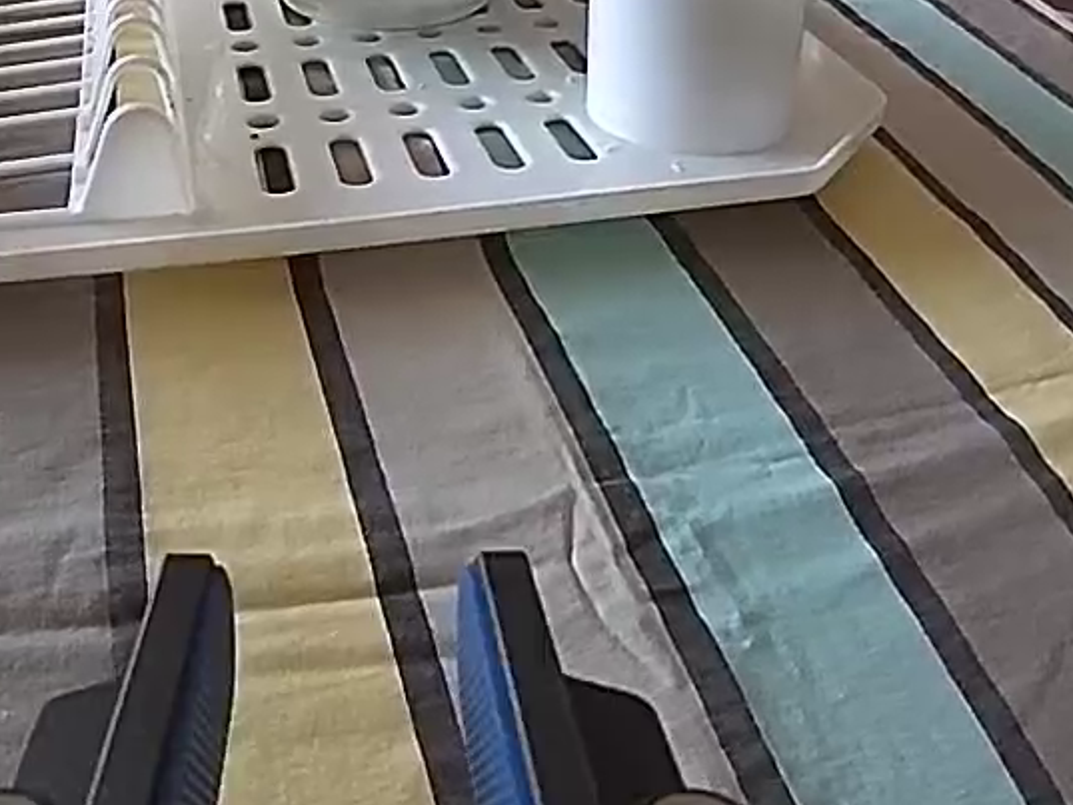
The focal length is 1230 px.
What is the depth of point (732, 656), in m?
0.217
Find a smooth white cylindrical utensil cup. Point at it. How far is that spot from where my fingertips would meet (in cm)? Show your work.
Where the fingertips would meet: pixel (353, 593), depth ≈ 13.1 cm
Smooth white cylindrical utensil cup: pixel (696, 52), depth ≈ 34.1 cm
Ahead = object depth − fingertip depth = 34.1 − 13.1 = 21.0 cm
Right of the fingertips ≈ 9.8 cm
Down from the fingertips ≈ -9.8 cm
Total distance = √(ahead² + right² + down²) = √(21.0² + 9.8² + (-9.8)²) = 25.2 cm
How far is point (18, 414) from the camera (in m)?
0.278
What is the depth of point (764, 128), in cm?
35.5
